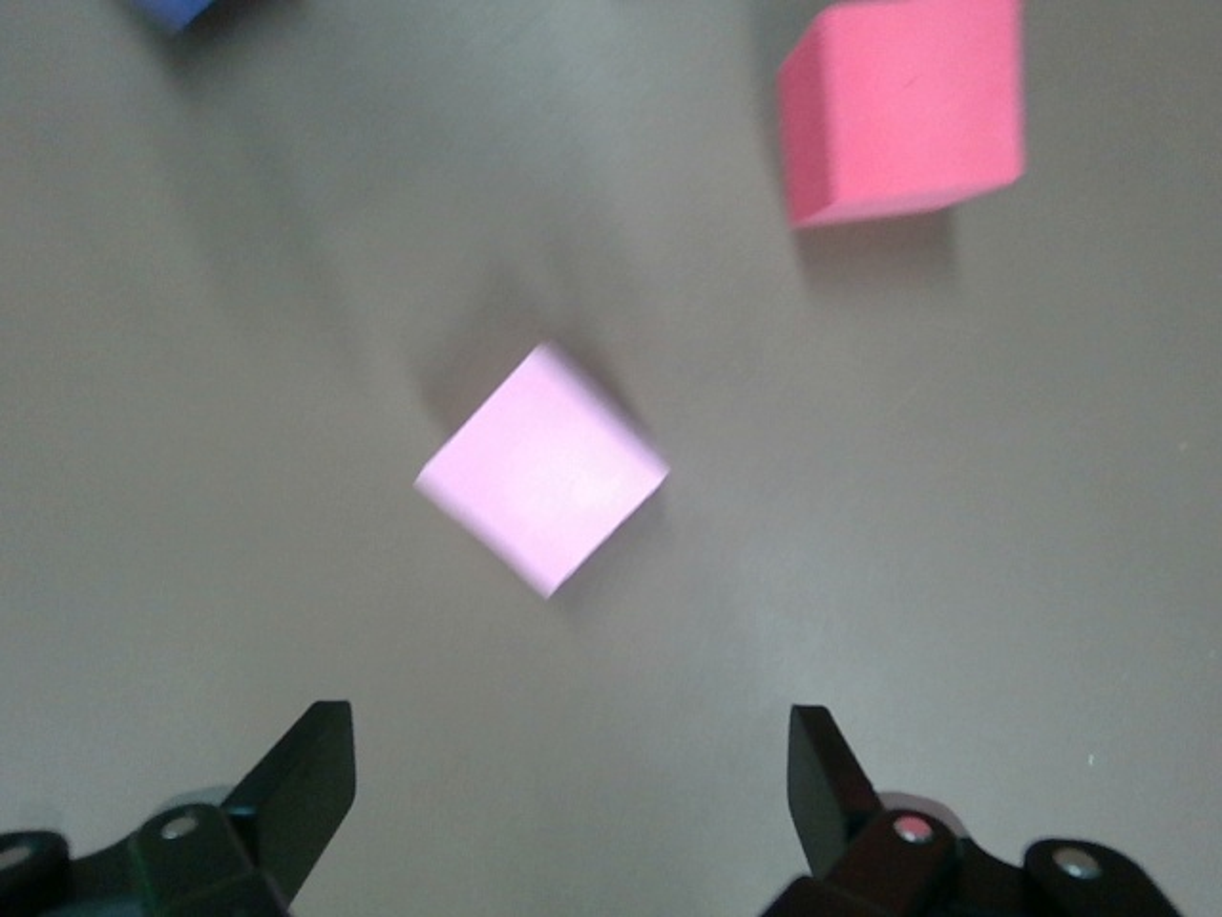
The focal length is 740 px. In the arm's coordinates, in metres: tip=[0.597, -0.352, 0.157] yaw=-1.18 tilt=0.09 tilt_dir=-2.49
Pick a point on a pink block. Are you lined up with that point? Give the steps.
Pink block: pixel (902, 90)
Where the gripper would land: (585, 545)
Offset right in the image ≈ 0.105 m
Offset up in the image ≈ 0.164 m
Image right, in the arm's axes = (cos(yaw), sin(yaw)) = (cos(-1.18), sin(-1.18)) = (0.381, -0.925)
Image up, in the arm's axes = (-sin(yaw), cos(yaw)) = (0.925, 0.381)
Move = offset right · image right + offset up · image up = 0.105 · (0.381, -0.925) + 0.164 · (0.925, 0.381) = (0.192, -0.035) m
Target = tip + move = (0.597, -0.352) + (0.192, -0.035) = (0.789, -0.387) m
Length of the move = √(0.192² + (-0.035)²) = 0.195 m
Lined up (within 0.02 m)? 0.195 ≥ 0.02, so no
